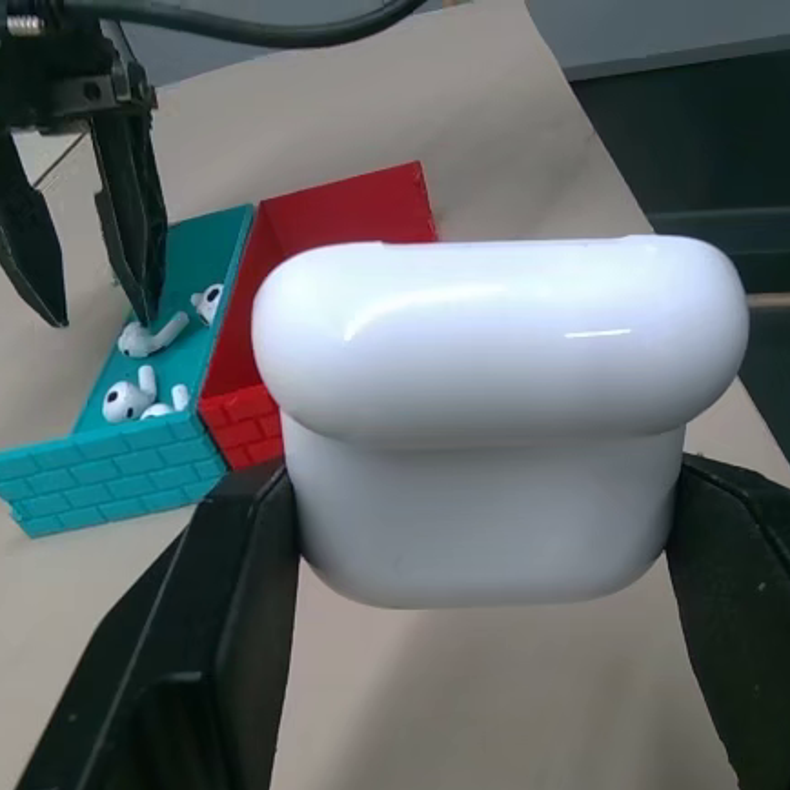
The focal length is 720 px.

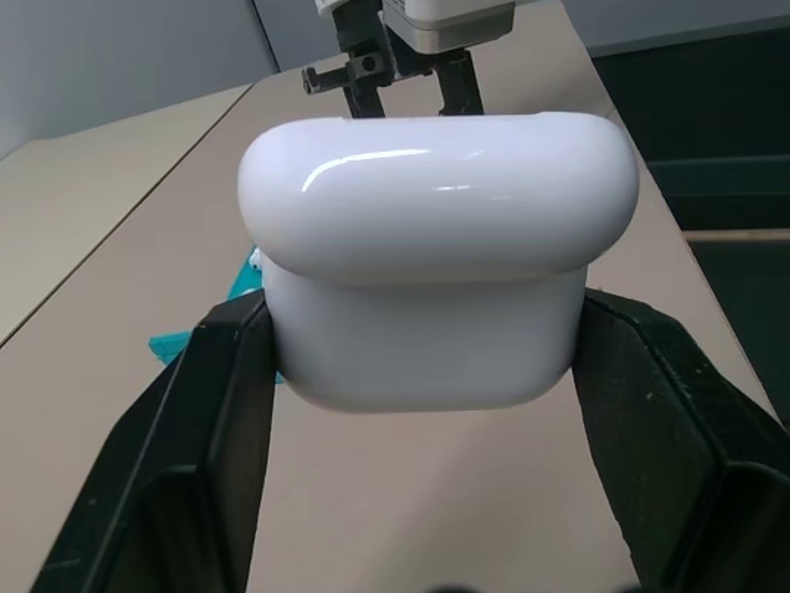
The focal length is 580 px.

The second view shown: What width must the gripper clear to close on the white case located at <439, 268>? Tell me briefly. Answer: About 1.8 inches across.
